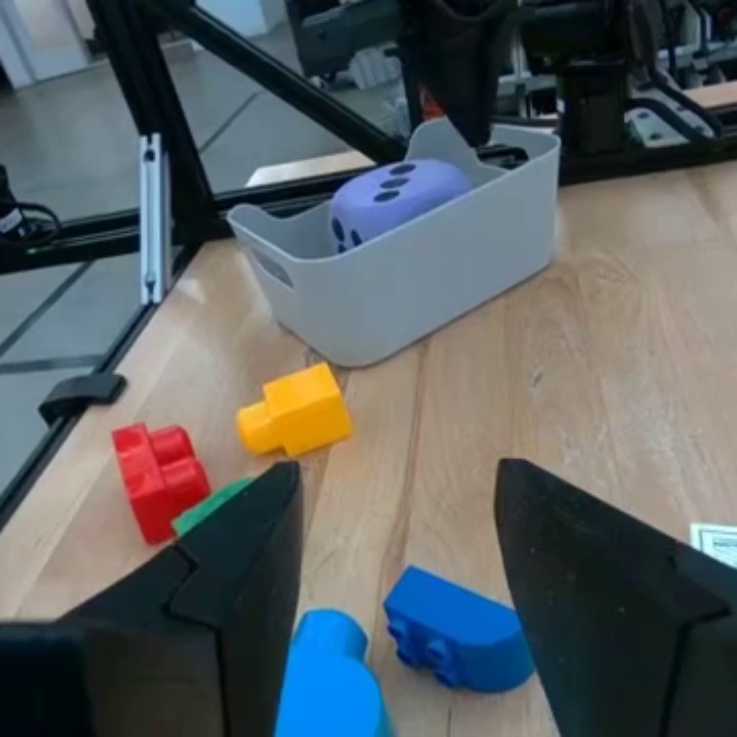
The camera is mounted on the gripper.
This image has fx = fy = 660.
Would it be false to say the yellow block at pixel 299,420 is to the right of the red block at pixel 162,473 from the camera's view? no
If the rule is 'grab the blue block at pixel 455,631 unless it is farther from the camera than the red block at pixel 162,473', should the blue block at pixel 455,631 be grabbed? yes
For a time-of-flight sensor at the lens, would the yellow block at pixel 299,420 or the blue block at pixel 455,631 return its echo earlier? Answer the blue block at pixel 455,631 or the yellow block at pixel 299,420. the blue block
Is the red block at pixel 162,473's pixel column index in the image higher than the blue block at pixel 455,631's? no
In a horizontally flipped copy of this photo, is the blue block at pixel 455,631 to the right or left of the yellow block at pixel 299,420? left
